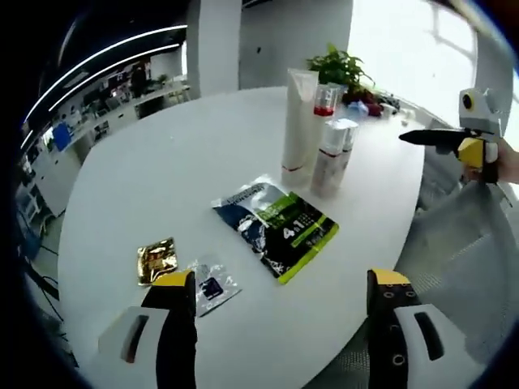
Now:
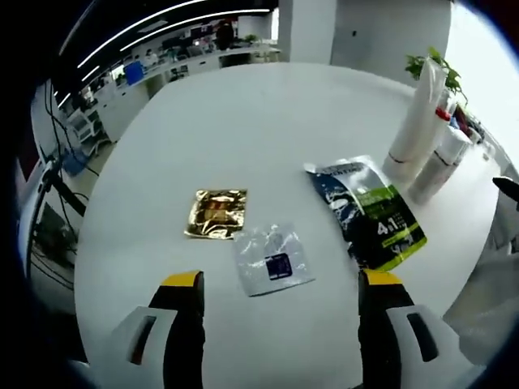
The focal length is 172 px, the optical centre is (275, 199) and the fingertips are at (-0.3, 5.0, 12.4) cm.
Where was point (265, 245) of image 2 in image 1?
[195, 276]
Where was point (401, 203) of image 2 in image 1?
[304, 204]
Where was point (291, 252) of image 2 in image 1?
[216, 275]
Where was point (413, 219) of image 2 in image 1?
[320, 213]
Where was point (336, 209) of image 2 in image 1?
[244, 230]
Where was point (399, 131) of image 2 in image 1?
[284, 143]
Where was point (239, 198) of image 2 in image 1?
[169, 245]
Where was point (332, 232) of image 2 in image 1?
[244, 249]
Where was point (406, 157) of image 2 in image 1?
[300, 162]
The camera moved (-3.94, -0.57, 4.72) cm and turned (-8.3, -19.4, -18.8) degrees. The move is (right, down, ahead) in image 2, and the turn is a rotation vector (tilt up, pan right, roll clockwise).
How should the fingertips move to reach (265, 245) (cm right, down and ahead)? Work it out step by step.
In image 1: (195, 276)
Lens distortion: too large to triangulate
Depth ≈ 16.1 cm
Right of the camera = (x − centre x) × depth / focal length = (265 − 275) × 16.1 / 172 = -0.9 cm
Down from the camera = (y − centre y) × depth / focal length = (245 − 199) × 16.1 / 172 = 4.3 cm
Offset = (right, down, depth) − fingertips = (-0.9, 4.3, 16.1) − (-0.3, 5.0, 12.4) = (-0.6, -0.7, 3.7) cm
Between the fingers? no
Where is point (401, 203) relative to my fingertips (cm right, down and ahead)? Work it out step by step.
In image 1: (304, 204)
Lens distortion: too large to triangulate
Depth ≈ 18.4 cm
Right of the camera ≈ 16.7 cm
Down from the camera ≈ 0.5 cm
Offset = (right, down, depth) − fingertips = (16.7, 0.5, 18.4) − (-0.3, 5.0, 12.4) = (17.0, -4.5, 6.0) cm
Between the fingers? no
